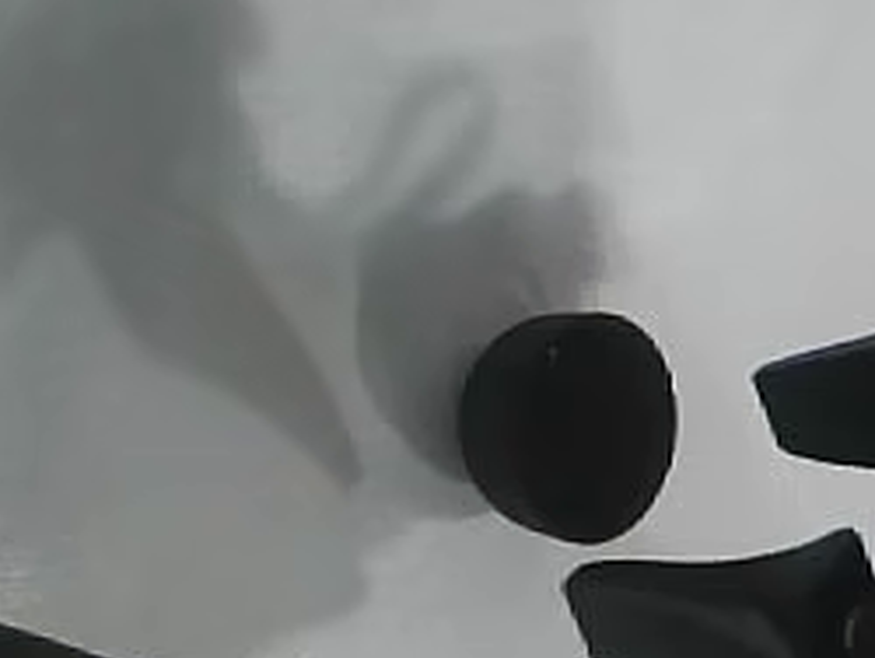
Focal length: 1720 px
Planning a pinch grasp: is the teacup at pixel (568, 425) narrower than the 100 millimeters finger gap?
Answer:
yes
